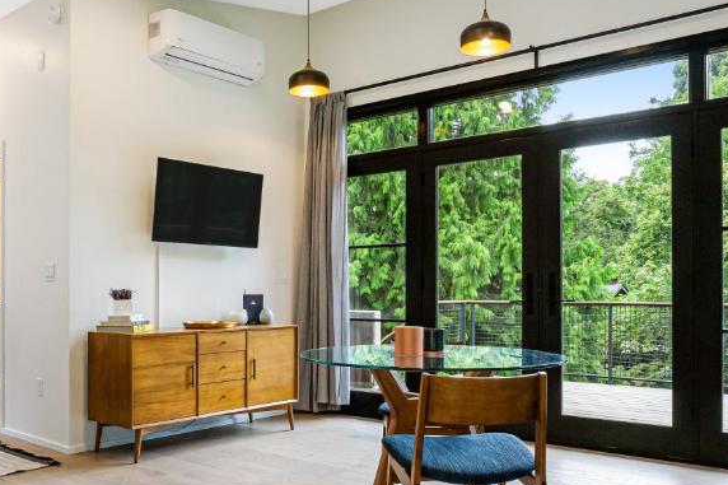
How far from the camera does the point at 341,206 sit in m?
5.51

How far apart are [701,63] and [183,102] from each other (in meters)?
3.20

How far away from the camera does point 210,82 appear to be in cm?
518

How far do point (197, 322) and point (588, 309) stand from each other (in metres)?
2.49

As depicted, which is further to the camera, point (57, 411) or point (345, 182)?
point (345, 182)

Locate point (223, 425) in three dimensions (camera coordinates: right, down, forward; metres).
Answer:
(-1.03, 1.34, 5.07)

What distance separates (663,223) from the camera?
436cm

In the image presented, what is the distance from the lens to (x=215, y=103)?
5200 mm

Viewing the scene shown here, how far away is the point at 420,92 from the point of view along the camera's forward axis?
532 centimetres

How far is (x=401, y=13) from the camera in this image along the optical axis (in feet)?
17.8

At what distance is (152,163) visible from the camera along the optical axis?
187 inches

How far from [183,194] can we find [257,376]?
4.38 feet

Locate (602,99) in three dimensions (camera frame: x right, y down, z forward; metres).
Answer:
(1.43, -0.85, 4.60)

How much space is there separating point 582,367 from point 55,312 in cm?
331

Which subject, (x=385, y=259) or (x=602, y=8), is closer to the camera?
(x=602, y=8)

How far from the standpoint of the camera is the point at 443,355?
2774 mm

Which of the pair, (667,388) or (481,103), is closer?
(667,388)

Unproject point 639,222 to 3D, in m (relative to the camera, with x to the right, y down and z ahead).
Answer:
(1.61, -0.11, 4.44)

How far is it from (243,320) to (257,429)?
0.81 metres

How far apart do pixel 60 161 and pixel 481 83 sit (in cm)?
280

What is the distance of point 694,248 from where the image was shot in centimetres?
422
